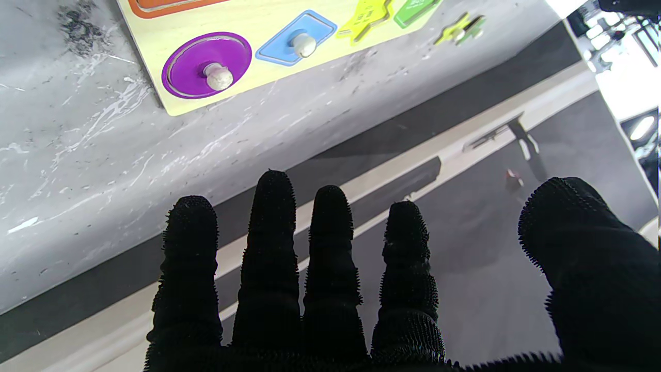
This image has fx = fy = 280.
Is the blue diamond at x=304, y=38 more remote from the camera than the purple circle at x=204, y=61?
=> Yes.
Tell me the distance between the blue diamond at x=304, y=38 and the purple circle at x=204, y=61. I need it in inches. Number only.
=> 2.3
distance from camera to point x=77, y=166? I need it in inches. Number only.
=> 6.8
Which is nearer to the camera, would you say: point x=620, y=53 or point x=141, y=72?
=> point x=141, y=72
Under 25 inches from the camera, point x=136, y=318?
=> Yes.
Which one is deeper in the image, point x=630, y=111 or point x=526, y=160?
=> point x=630, y=111
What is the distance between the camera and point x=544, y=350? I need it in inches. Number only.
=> 25.0
